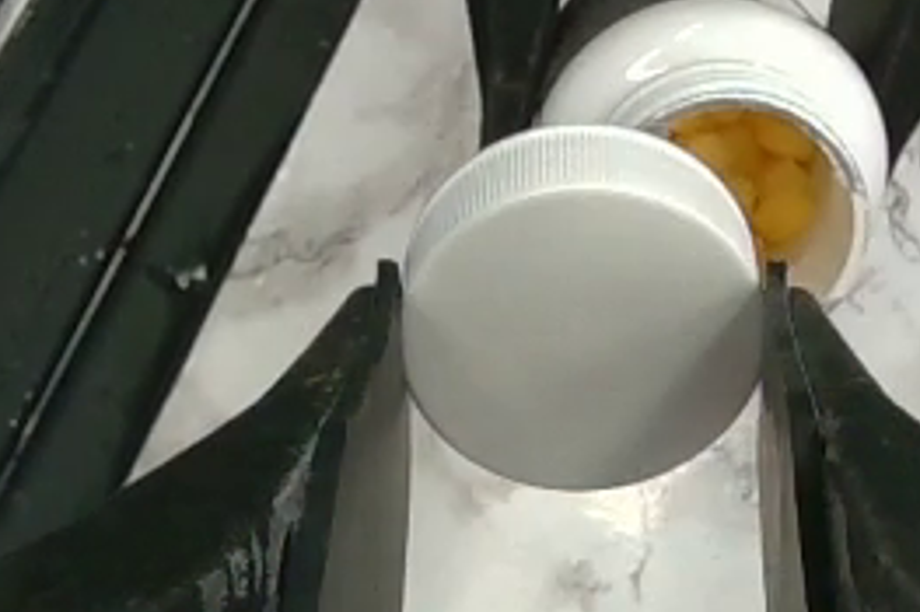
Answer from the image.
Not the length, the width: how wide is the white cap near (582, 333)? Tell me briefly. The physical width of the white cap near (582, 333) comes out to 3.6 cm.
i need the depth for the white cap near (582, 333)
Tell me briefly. In camera coordinates, the white cap near (582, 333) has a depth of 14.1 cm.
